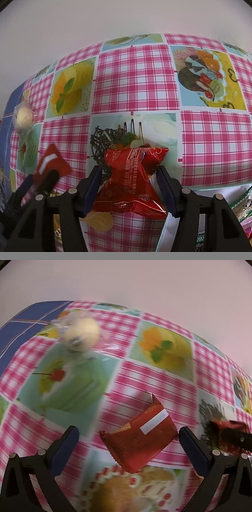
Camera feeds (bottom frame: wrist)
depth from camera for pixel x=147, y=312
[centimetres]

25.3 centimetres.

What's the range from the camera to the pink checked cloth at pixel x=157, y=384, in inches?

6.3 inches.

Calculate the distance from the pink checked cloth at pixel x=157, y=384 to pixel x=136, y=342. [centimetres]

8.5 centimetres.

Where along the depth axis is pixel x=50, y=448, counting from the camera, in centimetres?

6.4 centimetres.

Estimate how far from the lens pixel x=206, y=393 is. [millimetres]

169 millimetres.

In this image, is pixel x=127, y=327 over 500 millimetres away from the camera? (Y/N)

N.

